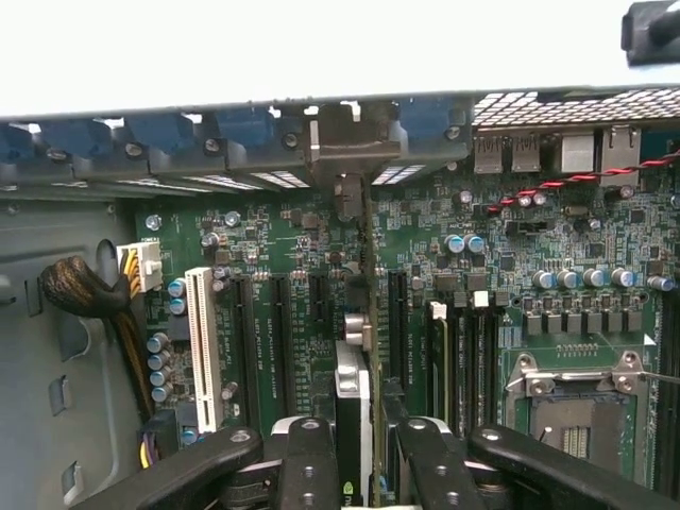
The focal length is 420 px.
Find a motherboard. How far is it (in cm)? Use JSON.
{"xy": [517, 307], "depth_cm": 21.9}
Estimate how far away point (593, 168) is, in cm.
18.4
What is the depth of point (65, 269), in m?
0.156
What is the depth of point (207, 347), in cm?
21.4
